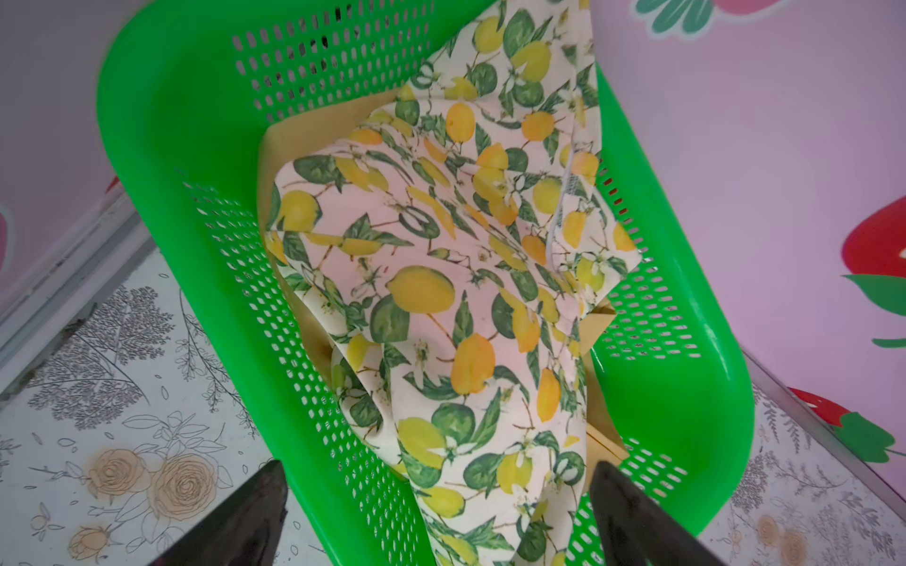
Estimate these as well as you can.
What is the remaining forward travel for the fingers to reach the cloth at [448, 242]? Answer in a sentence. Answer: Measured along the approach axis, the fingertips are short of the cloth at [448, 242] by 81 mm.
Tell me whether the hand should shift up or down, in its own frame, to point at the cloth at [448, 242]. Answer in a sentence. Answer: In the gripper's own frame, pointing straight at the cloth at [448, 242] requires the gripper to move up.
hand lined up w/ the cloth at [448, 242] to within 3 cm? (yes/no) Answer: no
